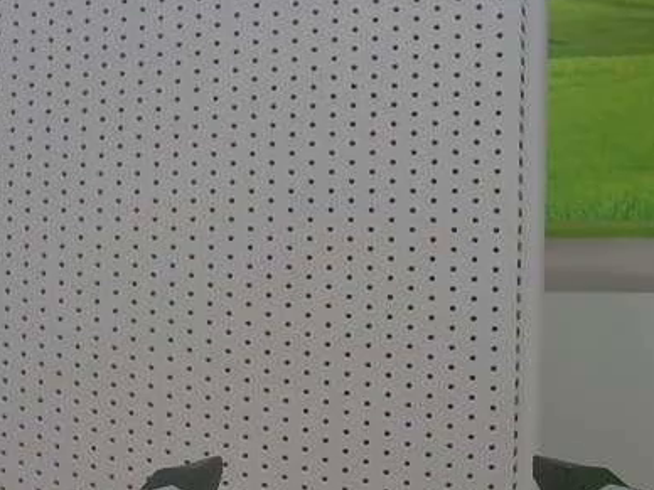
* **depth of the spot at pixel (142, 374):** 56.7 centimeters
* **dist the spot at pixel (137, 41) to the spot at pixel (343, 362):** 33.4 centimeters
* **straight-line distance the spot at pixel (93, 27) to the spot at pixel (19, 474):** 40.2 centimeters
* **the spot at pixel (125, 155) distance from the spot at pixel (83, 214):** 6.4 centimeters
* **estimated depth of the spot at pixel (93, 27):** 61.4 centimeters
